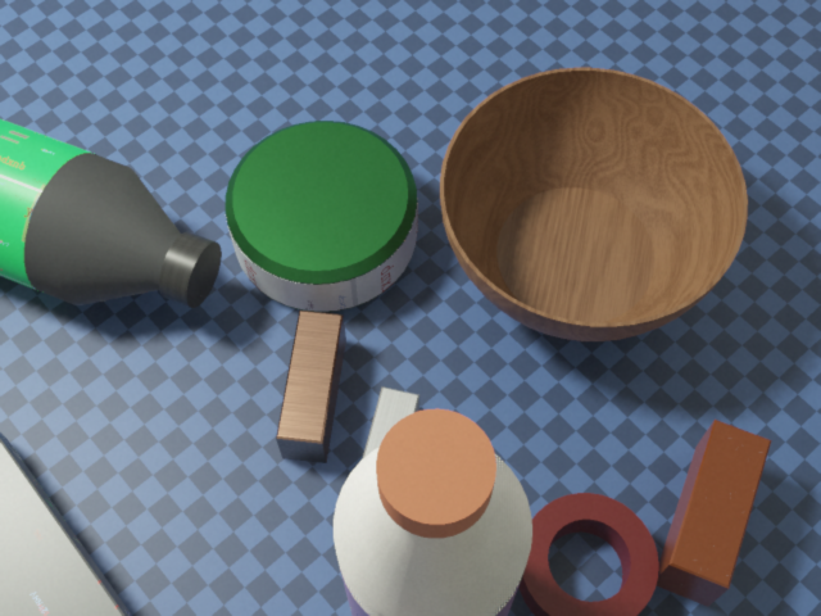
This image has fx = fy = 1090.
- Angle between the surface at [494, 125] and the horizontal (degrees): 73 degrees
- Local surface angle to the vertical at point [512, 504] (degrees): 24 degrees
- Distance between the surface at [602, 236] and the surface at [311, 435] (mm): 165 millimeters
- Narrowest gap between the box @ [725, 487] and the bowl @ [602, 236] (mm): 42 millimeters
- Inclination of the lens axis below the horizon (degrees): 63 degrees
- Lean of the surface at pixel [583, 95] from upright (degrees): 14 degrees
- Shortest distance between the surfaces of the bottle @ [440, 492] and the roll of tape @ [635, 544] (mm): 8 millimeters
